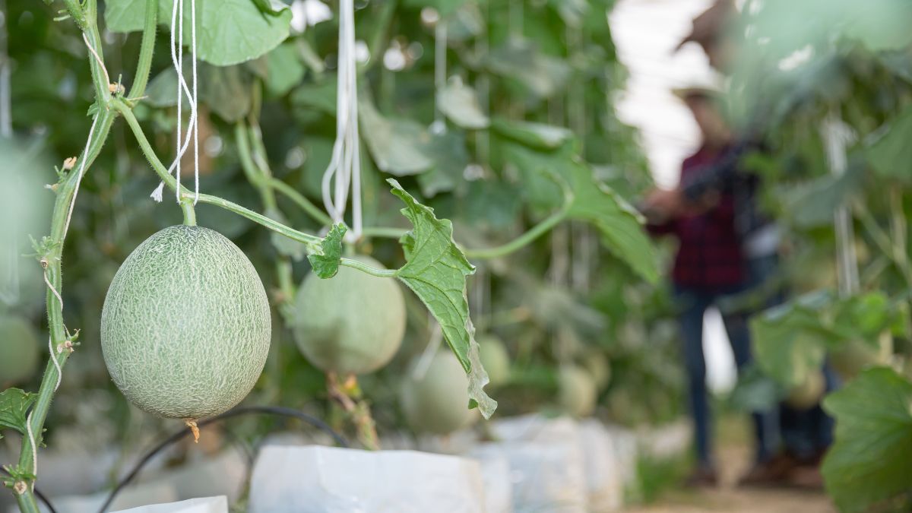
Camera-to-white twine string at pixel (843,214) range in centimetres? 379 cm or so.
